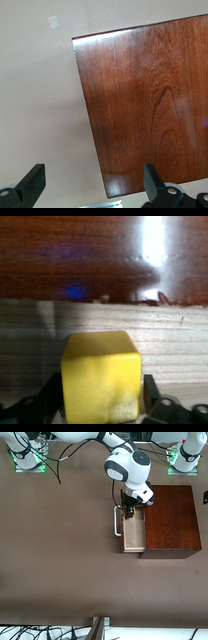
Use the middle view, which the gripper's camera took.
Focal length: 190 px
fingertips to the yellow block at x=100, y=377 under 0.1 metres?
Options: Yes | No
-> Yes
